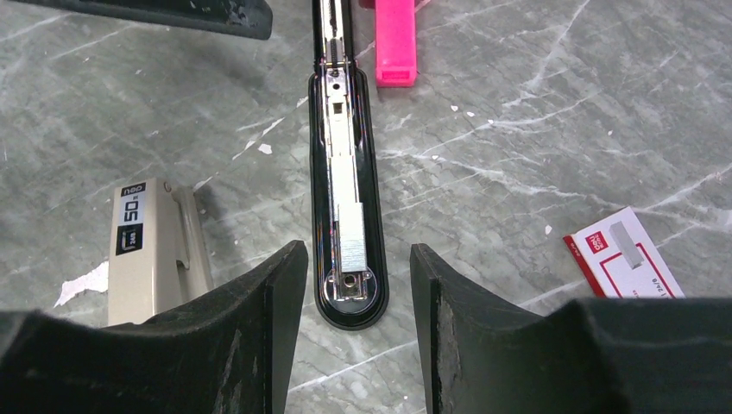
How far from the camera would you say point (x=26, y=53) is? Reply in plain English.
I'd say 25.3 cm.

Point (x=573, y=228) is it farther from camera than point (x=141, y=216)? (Y/N)
Y

Tell me the distance between the camera and point (x=432, y=193). Reply in plain English.
22.6 cm or so.

Work out how far point (x=234, y=175) is from the camera's viewpoint. Reply in plain English.
Its depth is about 23.1 cm.

From where this photo was taken, how far away is point (x=36, y=291)? Reply in plain English.
Approximately 21.9 cm.

If I'm looking through this camera, how far away is point (x=52, y=74)? Reply in plain English.
The depth is 24.9 cm.

